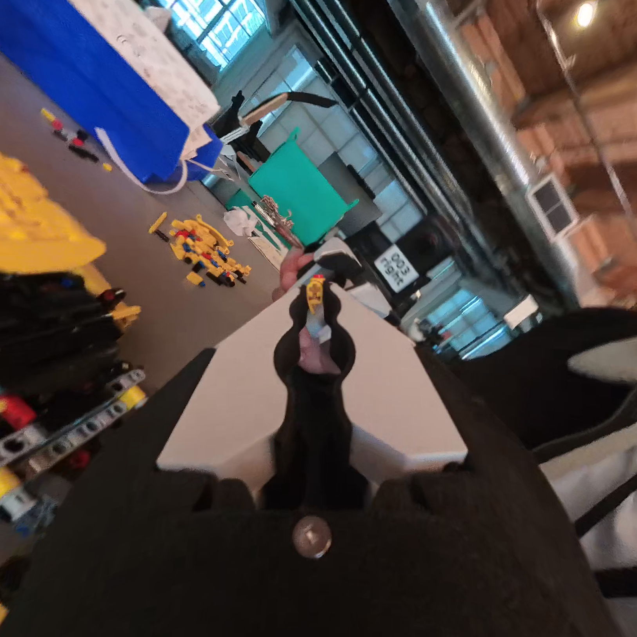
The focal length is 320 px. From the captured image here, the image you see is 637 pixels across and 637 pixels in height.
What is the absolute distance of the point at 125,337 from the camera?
221mm

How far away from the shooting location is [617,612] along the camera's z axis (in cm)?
21.4

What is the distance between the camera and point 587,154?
3.516 meters

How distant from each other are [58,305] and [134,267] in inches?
6.20

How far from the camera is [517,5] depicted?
2.970 meters

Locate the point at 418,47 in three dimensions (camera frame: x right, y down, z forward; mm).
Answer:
(999, -2694, 3131)

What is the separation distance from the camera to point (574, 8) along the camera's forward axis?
2600 millimetres

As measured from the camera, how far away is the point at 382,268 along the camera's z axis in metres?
0.325

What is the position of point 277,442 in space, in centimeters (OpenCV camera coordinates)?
(-0.9, 2.7, 6.9)

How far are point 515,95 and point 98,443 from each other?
4.997 m

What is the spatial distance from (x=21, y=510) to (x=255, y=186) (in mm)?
1431

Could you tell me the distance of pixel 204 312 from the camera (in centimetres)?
33.0

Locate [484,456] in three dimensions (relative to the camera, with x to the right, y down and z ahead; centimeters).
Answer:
(3.4, 2.9, 6.6)

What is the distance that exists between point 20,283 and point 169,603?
15.4 centimetres

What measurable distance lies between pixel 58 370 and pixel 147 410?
0.246 feet

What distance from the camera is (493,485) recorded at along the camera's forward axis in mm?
61

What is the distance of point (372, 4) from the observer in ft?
13.783

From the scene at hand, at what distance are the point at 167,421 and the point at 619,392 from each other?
0.397m
